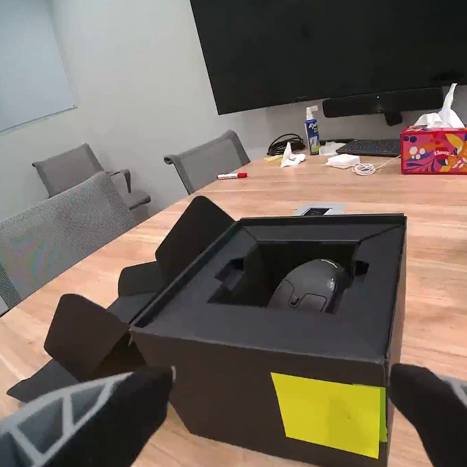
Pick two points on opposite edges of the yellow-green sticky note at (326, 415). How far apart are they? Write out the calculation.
Physical size ≈ 7.9 cm
Endpoints: (279, 409), (384, 423)
Size in the image = √((384 - 279)² + (423 - 409)²) = 106 px
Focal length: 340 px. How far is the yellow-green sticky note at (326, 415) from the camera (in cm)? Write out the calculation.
Distance from the camera = focal length × physical size / size in the image = 340 × 7.9 / 106 = 25.3 cm
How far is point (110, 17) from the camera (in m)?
1.708
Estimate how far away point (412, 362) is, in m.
0.385
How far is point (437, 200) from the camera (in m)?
0.757
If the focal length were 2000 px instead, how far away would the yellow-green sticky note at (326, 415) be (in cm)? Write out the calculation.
Distance from the camera = focal length × physical size / size in the image = 2000 × 7.9 / 106 = 149.1 cm
